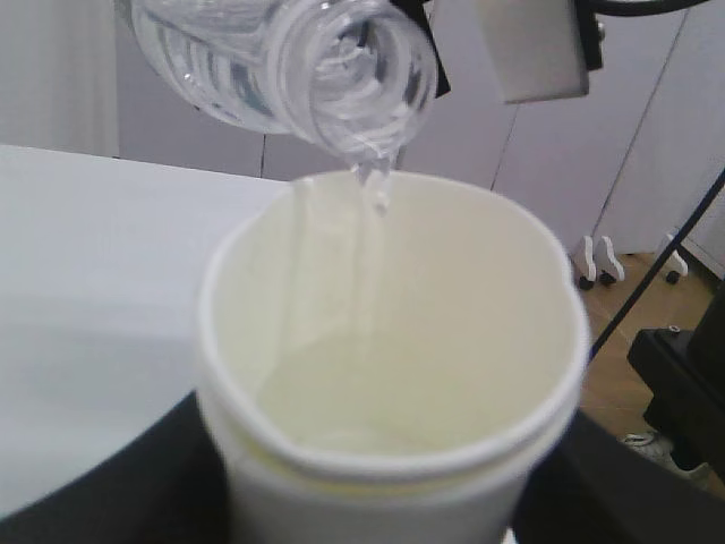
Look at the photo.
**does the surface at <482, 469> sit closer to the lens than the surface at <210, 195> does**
Yes.

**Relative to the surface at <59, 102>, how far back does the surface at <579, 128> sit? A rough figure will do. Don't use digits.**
Eighty-one centimetres.

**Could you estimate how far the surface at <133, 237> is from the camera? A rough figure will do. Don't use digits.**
Thirty-seven centimetres.

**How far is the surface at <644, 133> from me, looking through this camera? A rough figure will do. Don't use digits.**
Two hundred nine centimetres.

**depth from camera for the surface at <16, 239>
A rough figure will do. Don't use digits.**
Thirty-four centimetres.

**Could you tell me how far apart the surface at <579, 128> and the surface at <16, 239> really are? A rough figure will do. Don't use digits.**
One hundred ninety-six centimetres.

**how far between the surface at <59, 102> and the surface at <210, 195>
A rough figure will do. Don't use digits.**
Ninety-three centimetres.

